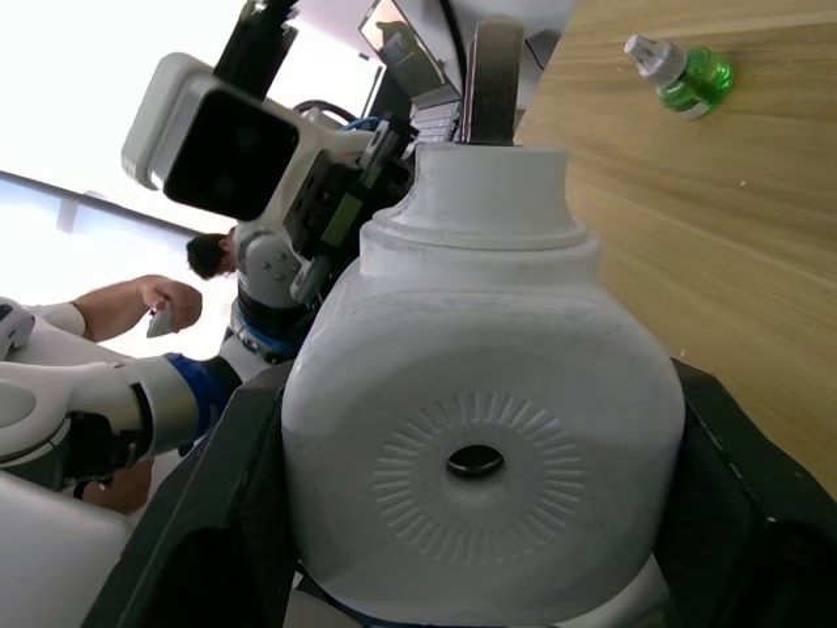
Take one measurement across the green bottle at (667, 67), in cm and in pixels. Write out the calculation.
Actual span ≈ 8.1 cm
Edges: (625, 45), (723, 97)
Span in the image = √((723 - 625)² + (97 - 45)²) = 111 px
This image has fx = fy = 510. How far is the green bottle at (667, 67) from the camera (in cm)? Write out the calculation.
Distance = focal length × actual span / span in the image = 510 × 8.1 / 111 = 37.2 cm
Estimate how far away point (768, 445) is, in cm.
6.5
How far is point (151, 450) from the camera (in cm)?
29.8
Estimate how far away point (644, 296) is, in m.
0.375
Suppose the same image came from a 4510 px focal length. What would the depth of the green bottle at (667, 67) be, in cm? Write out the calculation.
Distance = focal length × actual span / span in the image = 4510 × 8.1 / 111 = 329.1 cm
